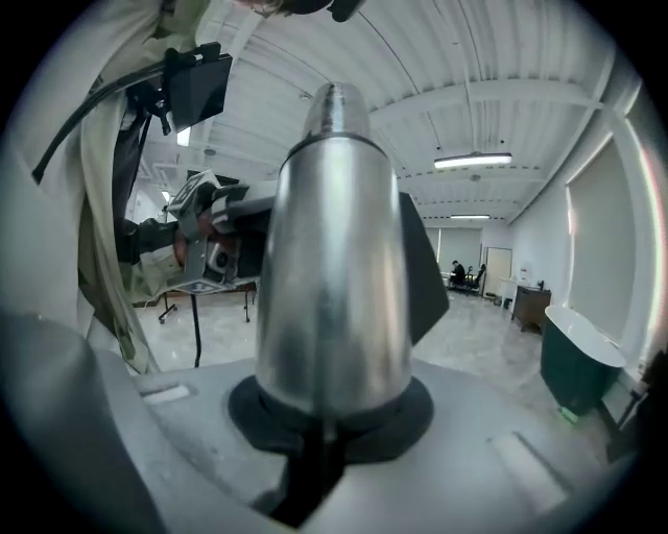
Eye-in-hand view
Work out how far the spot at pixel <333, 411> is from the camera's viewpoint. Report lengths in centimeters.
5.4 cm
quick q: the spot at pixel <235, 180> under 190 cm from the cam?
nope
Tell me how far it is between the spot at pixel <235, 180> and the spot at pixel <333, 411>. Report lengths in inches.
176.1 in
